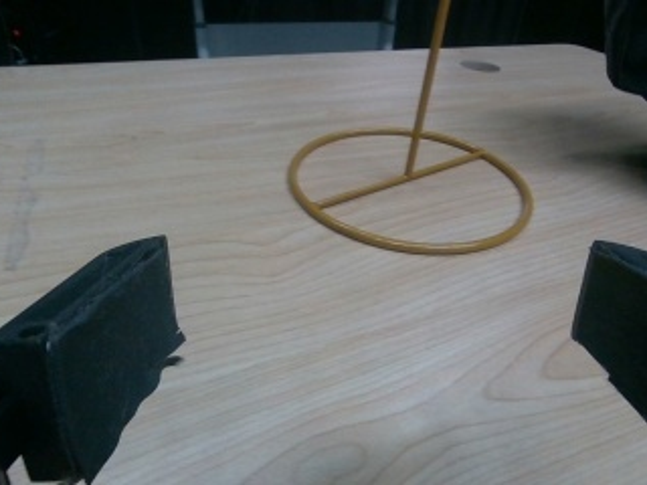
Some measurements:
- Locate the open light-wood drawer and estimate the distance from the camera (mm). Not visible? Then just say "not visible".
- not visible
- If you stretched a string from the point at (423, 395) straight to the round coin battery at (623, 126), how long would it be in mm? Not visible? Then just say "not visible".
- not visible
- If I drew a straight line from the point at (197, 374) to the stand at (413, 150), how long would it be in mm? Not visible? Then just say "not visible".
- 188 millimeters
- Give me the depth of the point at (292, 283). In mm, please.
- 212 millimeters
